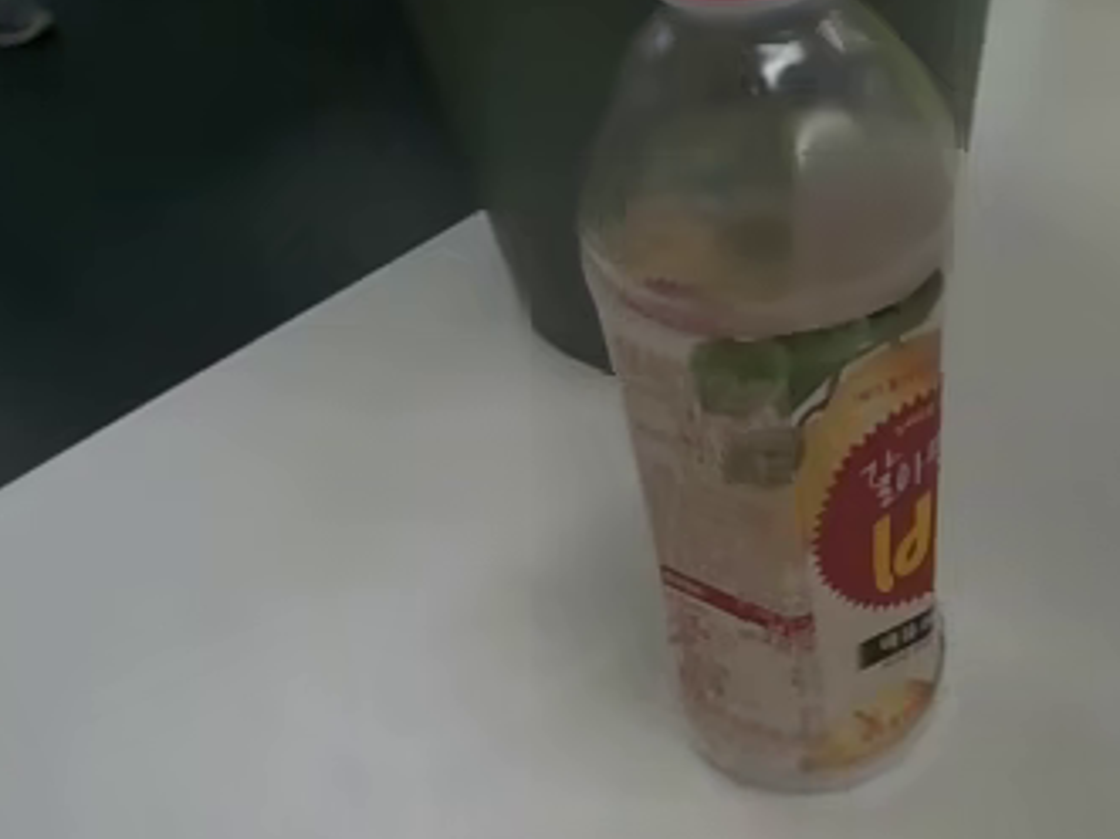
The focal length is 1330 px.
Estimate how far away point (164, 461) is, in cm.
43.7
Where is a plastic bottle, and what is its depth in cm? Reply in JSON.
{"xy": [769, 218], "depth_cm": 20.7}
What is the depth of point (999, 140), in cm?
49.3
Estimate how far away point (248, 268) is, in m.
1.917
